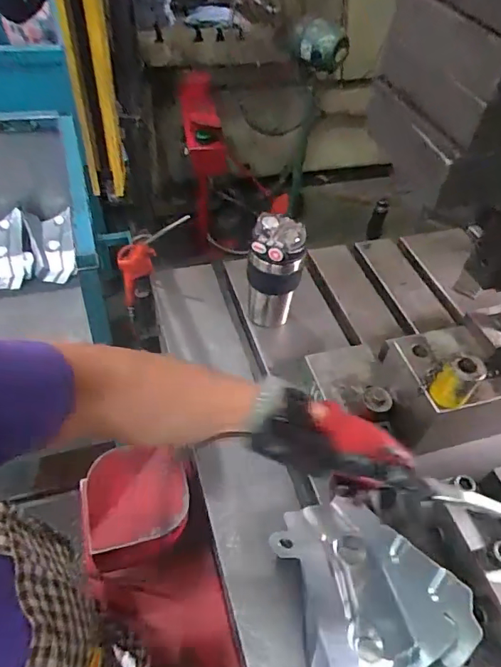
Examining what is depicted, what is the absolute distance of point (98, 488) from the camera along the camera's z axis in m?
0.563

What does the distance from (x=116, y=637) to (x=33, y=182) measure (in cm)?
109.2

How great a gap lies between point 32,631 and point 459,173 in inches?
11.58

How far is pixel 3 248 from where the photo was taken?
1.179 m

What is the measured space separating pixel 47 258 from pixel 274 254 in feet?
2.630

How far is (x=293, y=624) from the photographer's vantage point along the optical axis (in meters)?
0.512

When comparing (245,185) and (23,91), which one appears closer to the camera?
(23,91)

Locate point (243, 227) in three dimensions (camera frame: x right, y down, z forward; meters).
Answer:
(-0.035, -0.492, 2.218)

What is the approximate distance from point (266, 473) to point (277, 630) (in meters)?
0.165

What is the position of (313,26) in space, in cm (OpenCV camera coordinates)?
(17.3, -84.4, 130.9)

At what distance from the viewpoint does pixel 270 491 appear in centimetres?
58.1

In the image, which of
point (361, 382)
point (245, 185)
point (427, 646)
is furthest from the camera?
point (245, 185)

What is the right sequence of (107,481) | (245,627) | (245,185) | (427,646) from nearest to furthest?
(427,646)
(245,627)
(107,481)
(245,185)

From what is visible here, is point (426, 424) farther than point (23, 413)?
Yes

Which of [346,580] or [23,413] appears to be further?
[346,580]

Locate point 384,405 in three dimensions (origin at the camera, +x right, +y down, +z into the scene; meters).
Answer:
(0.168, 0.091, 0.597)

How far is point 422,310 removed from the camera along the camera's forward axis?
2.662 ft

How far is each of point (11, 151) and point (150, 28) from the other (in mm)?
795

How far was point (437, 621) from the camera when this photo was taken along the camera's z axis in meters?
0.456

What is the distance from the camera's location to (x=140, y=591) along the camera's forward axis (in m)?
0.571

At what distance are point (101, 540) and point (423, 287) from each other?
63.7 cm

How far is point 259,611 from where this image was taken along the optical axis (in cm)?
52.6

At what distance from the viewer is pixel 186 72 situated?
1.582 metres
